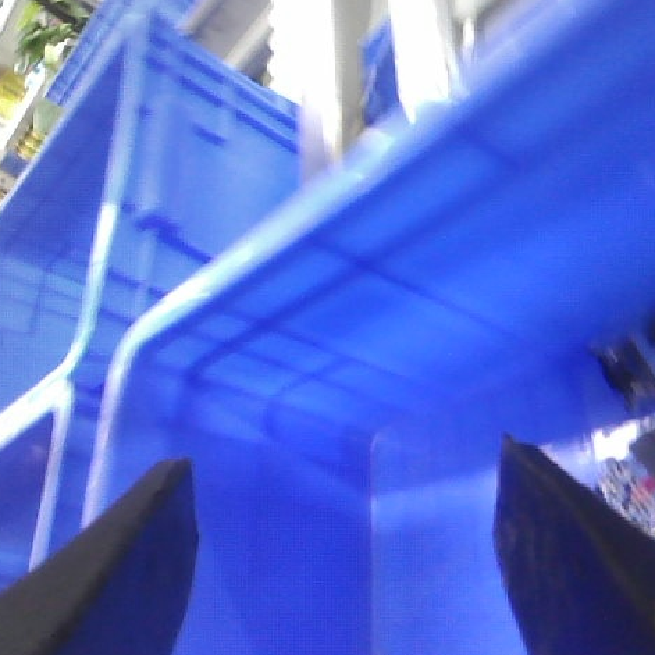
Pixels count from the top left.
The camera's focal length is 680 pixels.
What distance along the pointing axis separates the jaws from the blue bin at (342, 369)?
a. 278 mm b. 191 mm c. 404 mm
b. 191 mm
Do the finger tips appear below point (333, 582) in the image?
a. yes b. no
b. no
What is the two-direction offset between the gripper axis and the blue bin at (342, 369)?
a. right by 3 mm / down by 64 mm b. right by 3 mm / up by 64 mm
a. right by 3 mm / down by 64 mm
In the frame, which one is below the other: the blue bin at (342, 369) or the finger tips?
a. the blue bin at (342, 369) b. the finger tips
b. the finger tips
